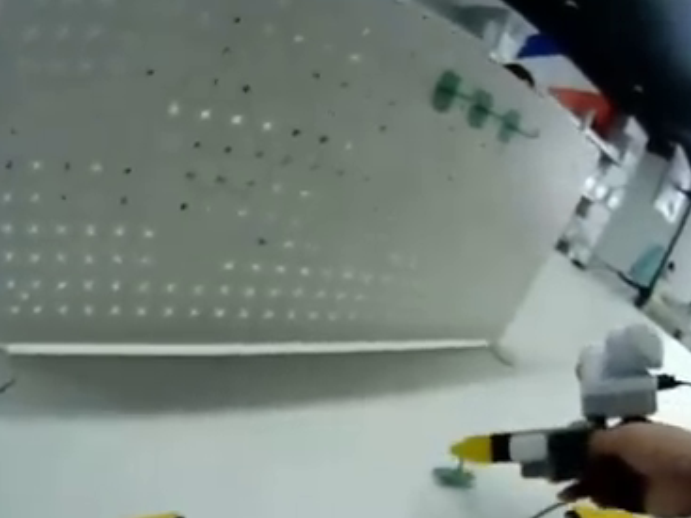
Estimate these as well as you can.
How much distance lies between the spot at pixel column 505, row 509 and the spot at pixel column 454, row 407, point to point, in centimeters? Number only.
14.8
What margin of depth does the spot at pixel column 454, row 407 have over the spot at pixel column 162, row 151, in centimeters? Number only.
15.5
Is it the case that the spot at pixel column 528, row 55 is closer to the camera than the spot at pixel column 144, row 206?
No
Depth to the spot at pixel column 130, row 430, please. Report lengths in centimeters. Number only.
26.7
